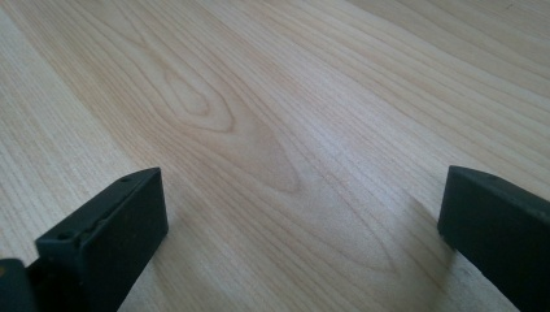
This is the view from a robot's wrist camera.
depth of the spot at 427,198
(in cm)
Maybe 10.1 cm.
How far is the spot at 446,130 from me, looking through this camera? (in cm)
Depth: 11.3 cm.
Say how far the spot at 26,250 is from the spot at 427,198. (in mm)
Best guess: 138 mm.
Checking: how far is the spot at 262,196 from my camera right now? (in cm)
Close to 10.1 cm.
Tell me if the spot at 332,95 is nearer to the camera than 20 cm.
yes
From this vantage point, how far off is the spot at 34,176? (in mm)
Around 105 mm.
